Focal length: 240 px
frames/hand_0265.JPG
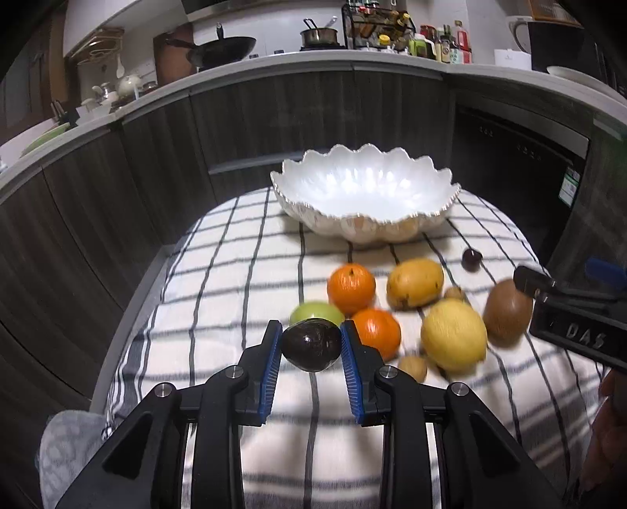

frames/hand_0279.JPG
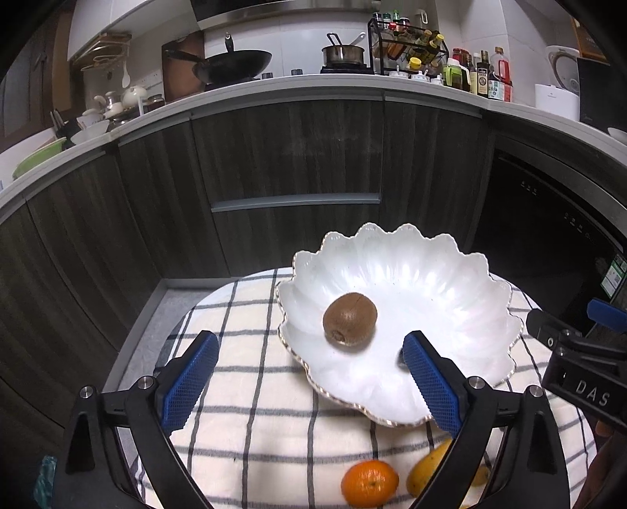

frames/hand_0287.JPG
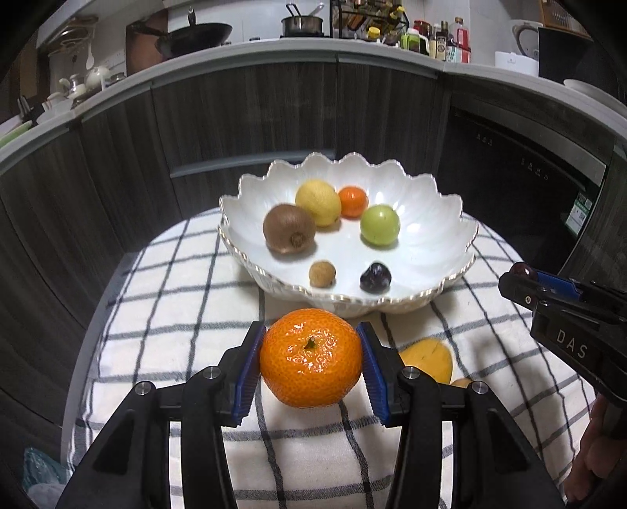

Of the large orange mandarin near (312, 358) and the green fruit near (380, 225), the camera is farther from the green fruit.
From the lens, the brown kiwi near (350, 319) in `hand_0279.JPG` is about ten inches away.
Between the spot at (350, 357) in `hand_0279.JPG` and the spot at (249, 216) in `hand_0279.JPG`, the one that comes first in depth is the spot at (350, 357) in `hand_0279.JPG`.
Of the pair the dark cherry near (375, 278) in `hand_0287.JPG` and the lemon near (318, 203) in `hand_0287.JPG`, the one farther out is the lemon.
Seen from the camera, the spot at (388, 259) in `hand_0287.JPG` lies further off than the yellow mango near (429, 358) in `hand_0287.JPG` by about five inches.
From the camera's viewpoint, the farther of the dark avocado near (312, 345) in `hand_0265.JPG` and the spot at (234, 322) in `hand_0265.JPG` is the spot at (234, 322) in `hand_0265.JPG`.
